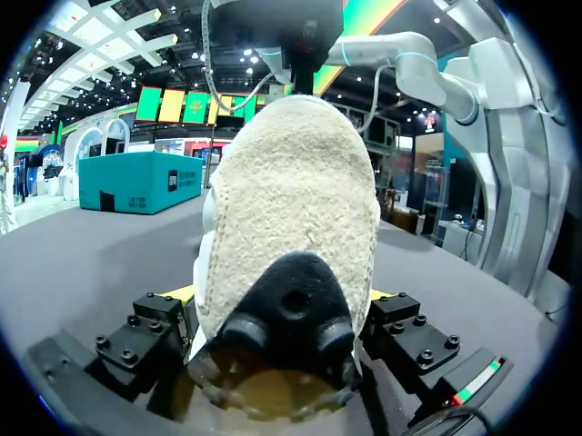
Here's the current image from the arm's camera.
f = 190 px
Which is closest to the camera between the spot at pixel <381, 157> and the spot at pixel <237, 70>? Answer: The spot at pixel <381, 157>
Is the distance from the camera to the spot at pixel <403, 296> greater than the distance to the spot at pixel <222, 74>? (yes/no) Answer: No
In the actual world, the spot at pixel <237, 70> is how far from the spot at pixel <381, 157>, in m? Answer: 4.27 meters
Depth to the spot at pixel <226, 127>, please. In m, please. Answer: 2.31 meters
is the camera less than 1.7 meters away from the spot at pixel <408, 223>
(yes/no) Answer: No
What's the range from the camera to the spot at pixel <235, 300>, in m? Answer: 0.05 meters
